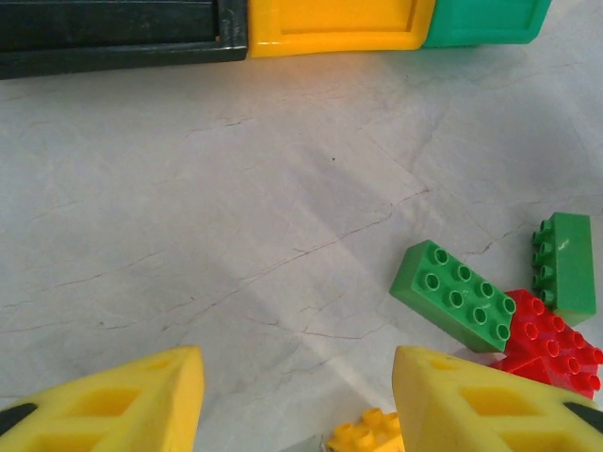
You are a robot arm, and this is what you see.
Operator: So how far away from us is the red brick at <551, 349> in this picture?
Robot: approx. 7.8 inches
Operator: Which lies at the greater depth: the green brick at <452, 295> or the point at <452, 165>?
Robot: the point at <452, 165>
Operator: Tell me how far into the scene the yellow brick at <372, 436> sits, measured from the camera.
Robot: approx. 6.0 inches
